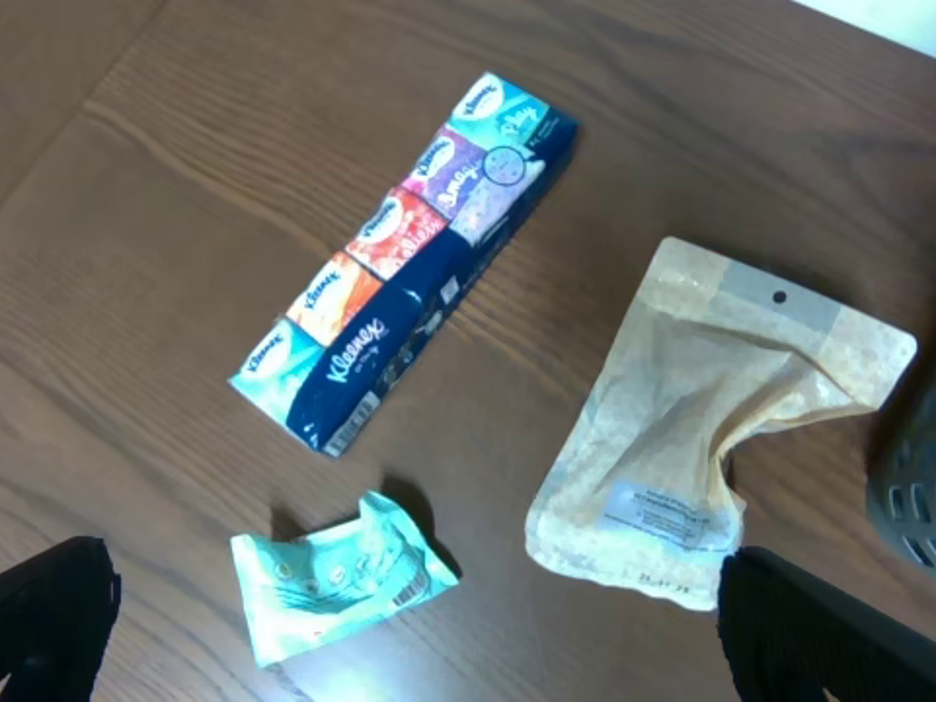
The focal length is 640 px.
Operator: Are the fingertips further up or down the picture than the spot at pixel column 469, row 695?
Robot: The fingertips are further up in the picture.
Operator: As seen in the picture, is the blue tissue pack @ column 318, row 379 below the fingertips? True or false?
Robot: False.
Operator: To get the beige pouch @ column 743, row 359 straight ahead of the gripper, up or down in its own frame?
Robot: For pointing at the beige pouch @ column 743, row 359, the required vertical shift in the gripper frame is down.
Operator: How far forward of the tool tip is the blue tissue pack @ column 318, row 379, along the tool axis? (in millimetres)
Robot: The forward distance from the fingertips along the gripper's axis to the blue tissue pack @ column 318, row 379 is 259 millimeters.
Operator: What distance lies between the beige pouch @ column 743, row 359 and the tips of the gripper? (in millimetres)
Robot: Straight-line range from the fingertips to the beige pouch @ column 743, row 359: 341 millimeters.
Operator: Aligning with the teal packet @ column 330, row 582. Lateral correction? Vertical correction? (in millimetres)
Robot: Aligning the claw with the teal packet @ column 330, row 582 in the tool frame takes 51 millimeters to the left and 217 millimeters down.
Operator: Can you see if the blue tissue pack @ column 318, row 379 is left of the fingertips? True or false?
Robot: true
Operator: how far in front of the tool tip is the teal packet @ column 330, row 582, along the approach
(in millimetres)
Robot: The gripper's remaining advance to be level with the teal packet @ column 330, row 582 is 208 millimeters.
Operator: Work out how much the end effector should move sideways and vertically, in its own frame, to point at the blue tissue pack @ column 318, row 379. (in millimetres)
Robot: To line the gripper up with the blue tissue pack @ column 318, row 379 in its own frame, it should move 57 millimeters to the left and 107 millimeters down.
